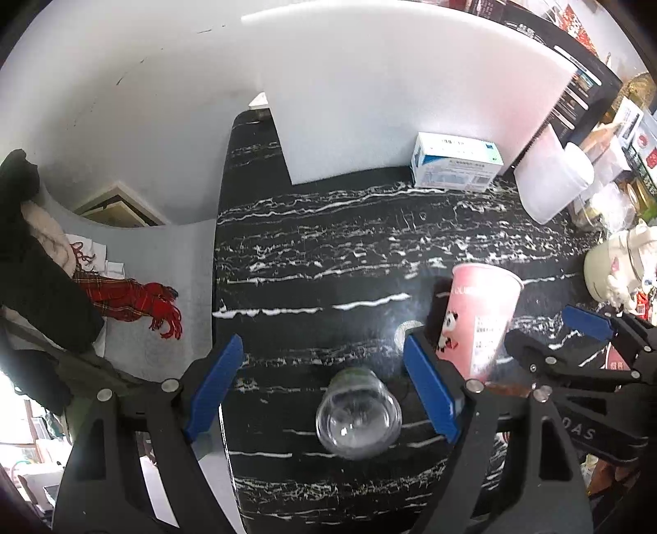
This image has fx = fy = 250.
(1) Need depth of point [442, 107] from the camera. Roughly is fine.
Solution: 23 cm
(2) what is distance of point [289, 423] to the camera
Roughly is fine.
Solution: 25 cm
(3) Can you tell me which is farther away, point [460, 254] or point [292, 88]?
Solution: point [460, 254]
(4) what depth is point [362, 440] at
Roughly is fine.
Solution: 13 cm
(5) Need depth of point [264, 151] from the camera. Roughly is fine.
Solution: 38 cm
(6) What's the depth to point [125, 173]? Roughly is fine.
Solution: 52 cm
